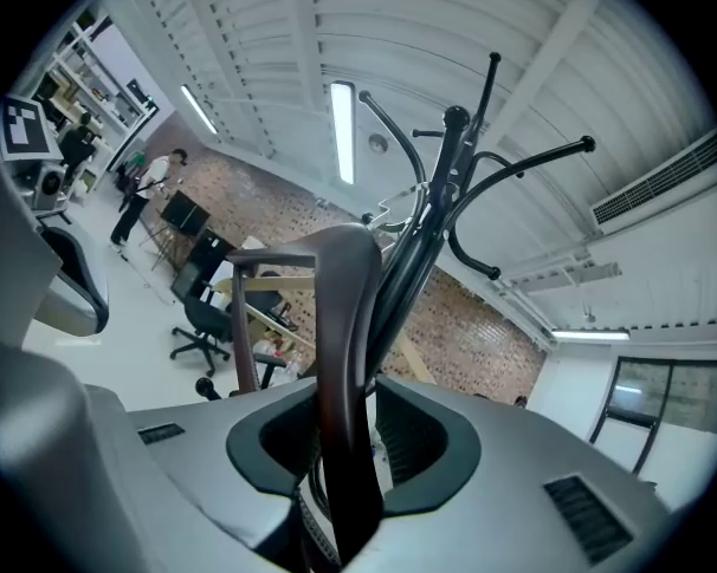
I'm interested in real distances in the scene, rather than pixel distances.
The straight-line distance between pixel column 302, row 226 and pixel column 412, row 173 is 207 cm.
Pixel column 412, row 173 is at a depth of 224 cm.
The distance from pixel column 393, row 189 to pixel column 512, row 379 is 456 cm.
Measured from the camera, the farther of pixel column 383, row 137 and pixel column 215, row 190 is pixel column 215, row 190.
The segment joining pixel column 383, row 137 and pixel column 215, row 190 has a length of 352 cm.
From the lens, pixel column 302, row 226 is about 313 cm away.
